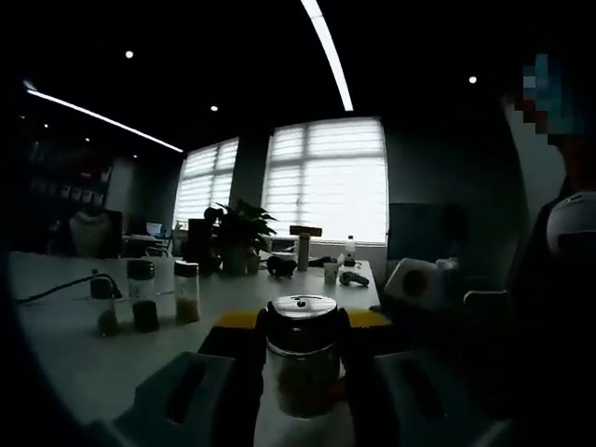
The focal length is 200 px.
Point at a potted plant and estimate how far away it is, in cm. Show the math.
Pixel: (240, 230)
Opposite edges: (214, 237), (263, 237)
Apparent size = 263 − 214 = 49 px
Physical size ≈ 24.6 cm
Distance = focal length × physical size ÷ apparent size = 200 × 24.6 ÷ 49 = 100.4 cm
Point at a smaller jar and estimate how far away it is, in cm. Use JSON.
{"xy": [184, 270], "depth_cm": 31.4}
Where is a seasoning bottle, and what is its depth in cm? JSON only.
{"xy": [140, 269], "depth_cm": 23.0}
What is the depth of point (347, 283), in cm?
81.3
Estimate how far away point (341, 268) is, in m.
1.132
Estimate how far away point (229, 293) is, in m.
0.550
